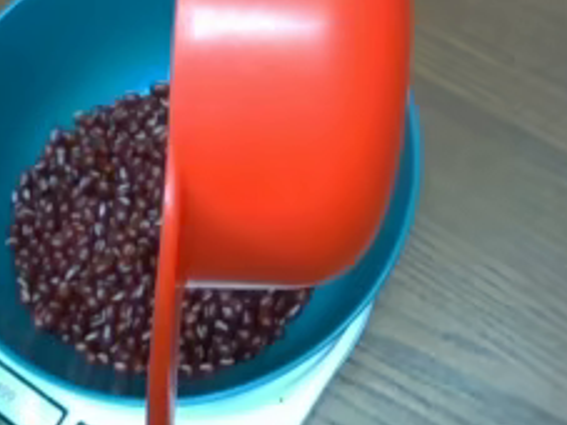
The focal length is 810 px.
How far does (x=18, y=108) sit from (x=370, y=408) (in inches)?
7.37

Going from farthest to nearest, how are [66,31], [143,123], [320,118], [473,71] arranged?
[473,71] → [143,123] → [66,31] → [320,118]

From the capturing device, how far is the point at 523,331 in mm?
350

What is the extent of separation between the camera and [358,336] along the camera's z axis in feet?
1.094

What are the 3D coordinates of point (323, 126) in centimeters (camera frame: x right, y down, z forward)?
(0.5, -1.1, 10.3)

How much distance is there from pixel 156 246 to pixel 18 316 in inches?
2.22

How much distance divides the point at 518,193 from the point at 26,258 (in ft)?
0.700

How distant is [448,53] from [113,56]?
0.161 m

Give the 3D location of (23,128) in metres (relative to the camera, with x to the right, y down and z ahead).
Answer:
(-0.104, -0.033, 0.314)

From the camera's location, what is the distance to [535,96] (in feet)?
1.266

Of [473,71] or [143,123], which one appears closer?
[143,123]

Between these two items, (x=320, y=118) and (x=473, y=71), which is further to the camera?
(x=473, y=71)

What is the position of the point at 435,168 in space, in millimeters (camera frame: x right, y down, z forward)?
(67, -19, 375)

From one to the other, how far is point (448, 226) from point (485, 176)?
0.029m

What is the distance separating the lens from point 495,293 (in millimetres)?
356

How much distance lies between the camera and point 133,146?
326 millimetres

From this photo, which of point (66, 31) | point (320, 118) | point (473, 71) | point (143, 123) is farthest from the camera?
point (473, 71)

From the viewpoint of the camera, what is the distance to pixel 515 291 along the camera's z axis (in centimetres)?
35.6

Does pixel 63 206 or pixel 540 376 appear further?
pixel 540 376

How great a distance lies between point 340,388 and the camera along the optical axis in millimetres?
343

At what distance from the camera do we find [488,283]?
1.171 feet

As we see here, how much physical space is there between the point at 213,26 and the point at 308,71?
0.51 inches

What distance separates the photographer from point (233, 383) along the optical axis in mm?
254
